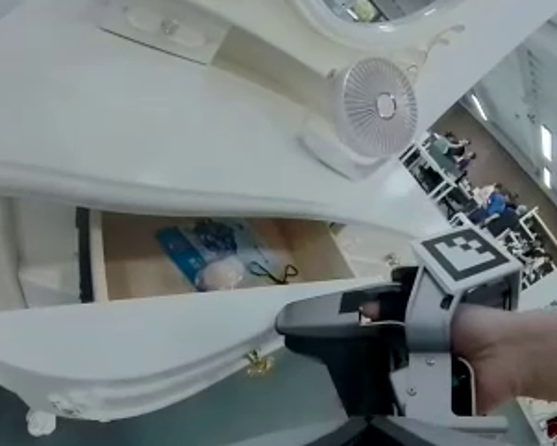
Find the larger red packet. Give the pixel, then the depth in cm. Not in the image
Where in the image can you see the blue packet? (202,254)
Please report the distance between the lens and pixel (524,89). 285 centimetres
